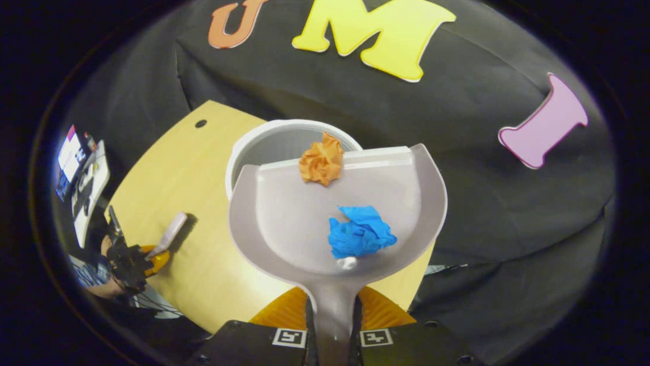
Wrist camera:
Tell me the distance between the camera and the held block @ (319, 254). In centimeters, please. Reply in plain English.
I don't see any held block in this image.
